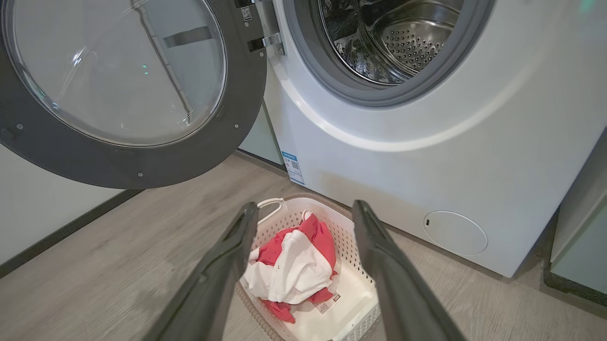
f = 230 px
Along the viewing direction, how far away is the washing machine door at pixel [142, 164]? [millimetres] 429
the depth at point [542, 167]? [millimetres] 279
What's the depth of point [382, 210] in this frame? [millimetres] 545
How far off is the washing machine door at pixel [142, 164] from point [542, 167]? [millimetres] 622
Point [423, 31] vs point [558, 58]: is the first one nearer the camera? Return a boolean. False
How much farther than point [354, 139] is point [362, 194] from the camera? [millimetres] 74
